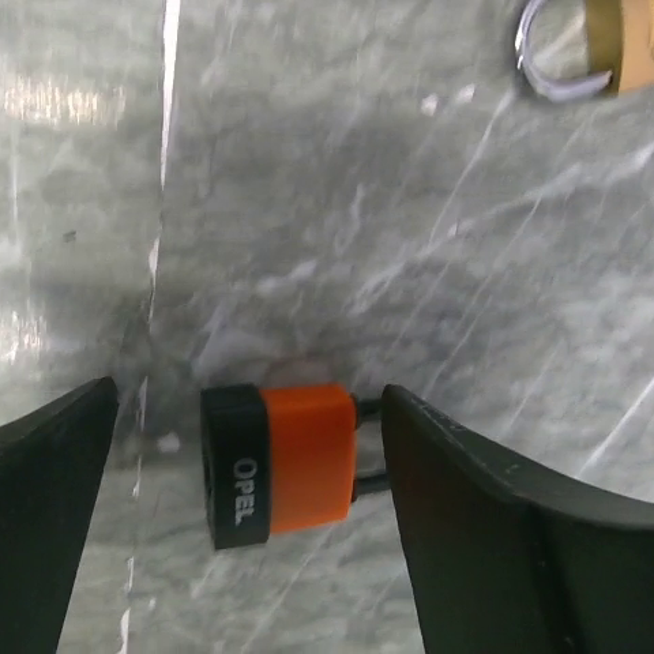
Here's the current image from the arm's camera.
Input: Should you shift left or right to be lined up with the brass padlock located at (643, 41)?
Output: right
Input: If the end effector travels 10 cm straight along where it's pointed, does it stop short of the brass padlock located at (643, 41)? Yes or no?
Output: no
